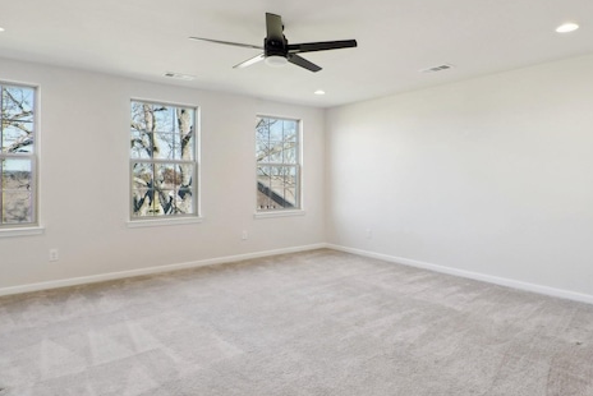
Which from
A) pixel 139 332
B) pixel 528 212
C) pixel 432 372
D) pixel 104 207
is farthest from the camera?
pixel 104 207

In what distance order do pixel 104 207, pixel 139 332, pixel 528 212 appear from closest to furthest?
pixel 139 332 → pixel 528 212 → pixel 104 207

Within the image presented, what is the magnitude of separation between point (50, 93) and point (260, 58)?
2.89m

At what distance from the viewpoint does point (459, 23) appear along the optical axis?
292 cm

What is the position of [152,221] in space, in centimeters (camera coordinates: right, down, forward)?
(-183, 29, 524)

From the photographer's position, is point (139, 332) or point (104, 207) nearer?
point (139, 332)

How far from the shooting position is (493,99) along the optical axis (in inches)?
170

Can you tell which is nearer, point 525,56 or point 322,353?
point 322,353

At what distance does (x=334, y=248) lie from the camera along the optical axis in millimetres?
6634

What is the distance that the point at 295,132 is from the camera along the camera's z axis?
660cm

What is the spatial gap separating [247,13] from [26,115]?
312 cm

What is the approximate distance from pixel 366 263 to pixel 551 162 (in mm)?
2721

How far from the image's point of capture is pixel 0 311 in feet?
12.9

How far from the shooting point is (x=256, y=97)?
5.93m

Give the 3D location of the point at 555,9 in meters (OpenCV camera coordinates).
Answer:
(1.89, -1.38, 2.59)

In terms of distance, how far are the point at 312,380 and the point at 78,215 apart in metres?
3.62

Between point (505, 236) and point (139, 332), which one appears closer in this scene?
point (139, 332)

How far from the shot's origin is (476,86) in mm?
4490

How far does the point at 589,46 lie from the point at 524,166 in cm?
133

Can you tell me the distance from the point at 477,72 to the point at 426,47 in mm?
1160

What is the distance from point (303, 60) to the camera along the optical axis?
298 cm

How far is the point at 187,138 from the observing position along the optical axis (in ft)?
18.2

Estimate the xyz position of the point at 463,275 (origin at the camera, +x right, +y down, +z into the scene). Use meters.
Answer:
(2.09, 0.96, 4.70)
